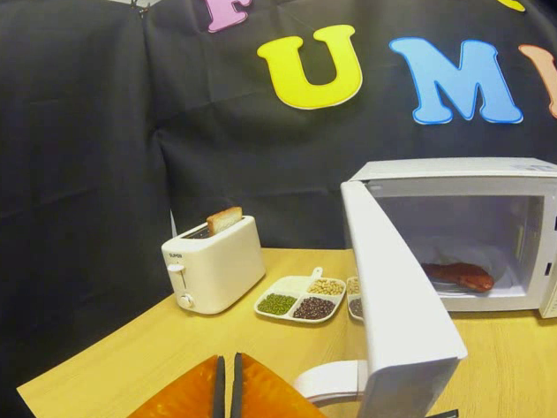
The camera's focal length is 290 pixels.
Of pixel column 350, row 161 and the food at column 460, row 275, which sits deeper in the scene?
Pixel column 350, row 161, it's more distant.
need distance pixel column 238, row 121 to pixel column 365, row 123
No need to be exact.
Somewhere around 15 in.
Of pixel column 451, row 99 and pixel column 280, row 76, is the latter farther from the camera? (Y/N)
Y.
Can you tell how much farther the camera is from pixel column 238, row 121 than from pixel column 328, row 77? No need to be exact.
Roughly 5 in farther from the camera.
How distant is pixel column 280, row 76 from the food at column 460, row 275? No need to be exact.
Straight line: 29 in.
